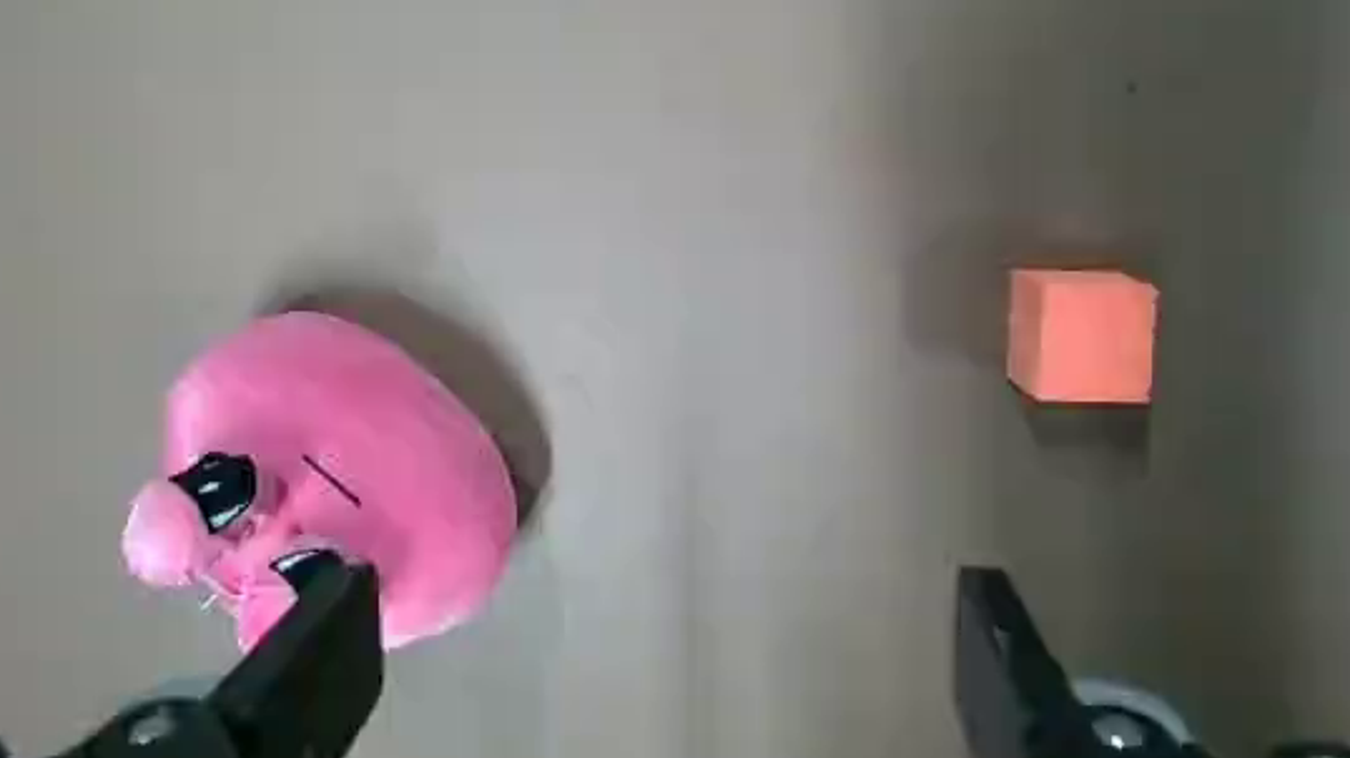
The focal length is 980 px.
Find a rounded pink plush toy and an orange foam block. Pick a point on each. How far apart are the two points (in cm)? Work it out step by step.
Rounded pink plush toy: pixel (309, 440), depth ≈ 46.2 cm
Orange foam block: pixel (1080, 322), depth ≈ 50.5 cm
Gap in the image plane ≈ 38.6 cm
Depth gap = 50.5 - 46.2 = 4.3 cm
Straight-line distance = √(gap in the image plane² + depth gap²) = √(38.6² + 4.3²) = 38.8 cm
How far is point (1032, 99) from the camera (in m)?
0.550
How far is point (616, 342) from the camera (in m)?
0.577
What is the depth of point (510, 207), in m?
0.568
